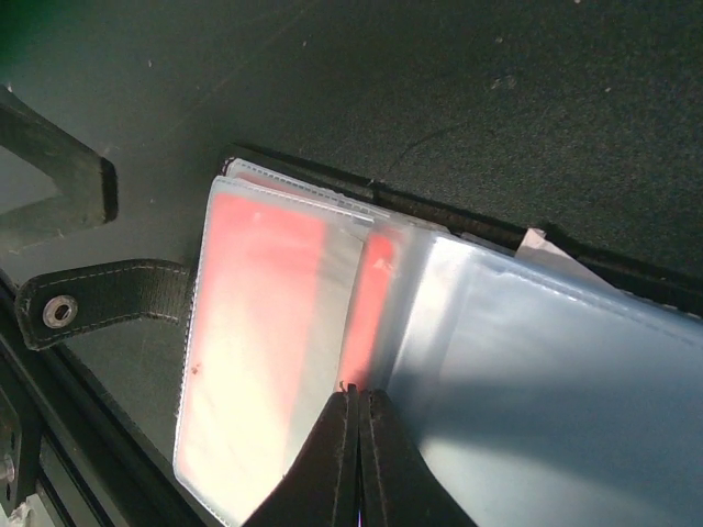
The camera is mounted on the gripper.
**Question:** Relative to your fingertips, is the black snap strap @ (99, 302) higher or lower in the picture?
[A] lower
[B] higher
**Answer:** B

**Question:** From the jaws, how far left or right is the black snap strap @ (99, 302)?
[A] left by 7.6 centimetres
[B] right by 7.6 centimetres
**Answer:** A

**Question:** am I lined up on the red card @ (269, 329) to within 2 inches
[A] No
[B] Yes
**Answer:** B

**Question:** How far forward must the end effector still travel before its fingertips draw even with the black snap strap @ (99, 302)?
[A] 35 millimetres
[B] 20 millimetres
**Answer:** A

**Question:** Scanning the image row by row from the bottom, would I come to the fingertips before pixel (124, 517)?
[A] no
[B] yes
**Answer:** A

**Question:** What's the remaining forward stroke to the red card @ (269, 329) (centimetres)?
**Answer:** 1.8 centimetres.

